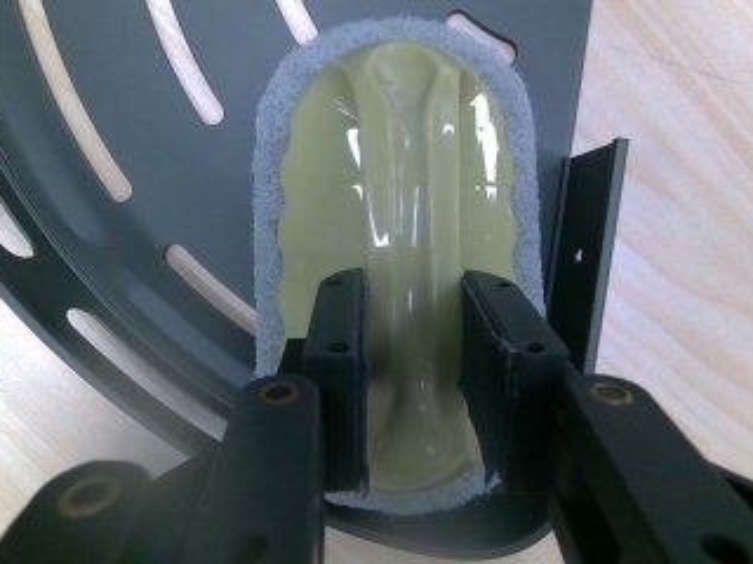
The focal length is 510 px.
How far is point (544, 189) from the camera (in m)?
0.17
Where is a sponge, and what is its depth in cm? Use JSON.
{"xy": [396, 191], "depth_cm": 10.0}
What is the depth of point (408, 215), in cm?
10.0
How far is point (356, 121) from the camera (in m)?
0.10
